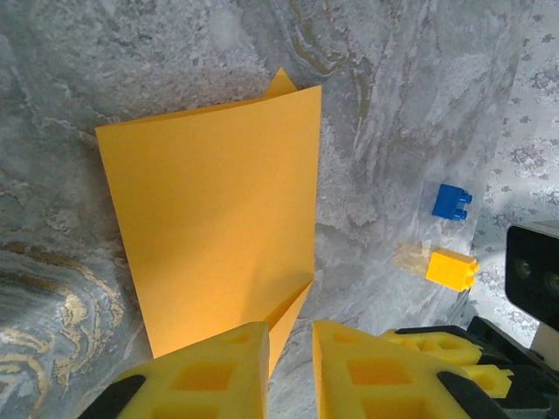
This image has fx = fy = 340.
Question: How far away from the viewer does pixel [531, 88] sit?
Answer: 0.526 meters.

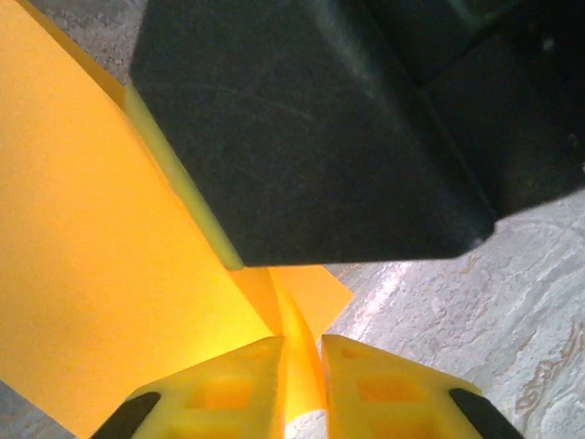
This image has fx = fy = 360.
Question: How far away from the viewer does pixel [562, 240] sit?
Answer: 0.169 meters.

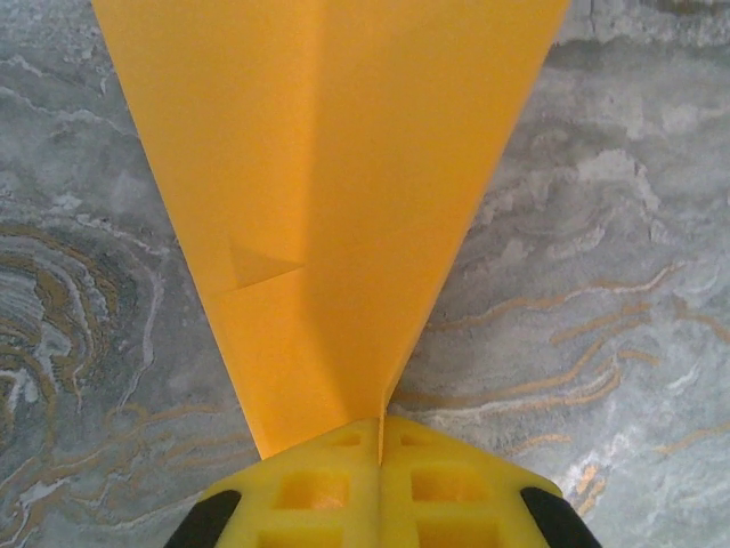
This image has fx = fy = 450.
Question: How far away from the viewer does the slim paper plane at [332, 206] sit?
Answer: 0.096 meters.

